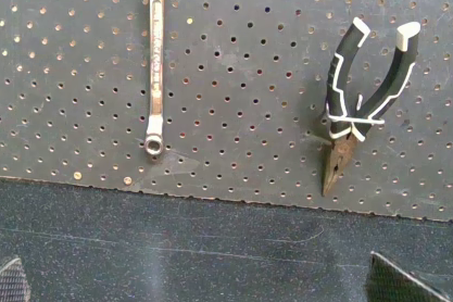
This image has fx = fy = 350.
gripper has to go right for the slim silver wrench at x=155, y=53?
no
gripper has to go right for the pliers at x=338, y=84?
yes
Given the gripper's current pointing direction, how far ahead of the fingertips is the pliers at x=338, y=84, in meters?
0.202 meters
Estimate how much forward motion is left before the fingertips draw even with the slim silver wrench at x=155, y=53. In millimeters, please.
237 millimeters
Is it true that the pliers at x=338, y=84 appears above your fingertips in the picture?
yes
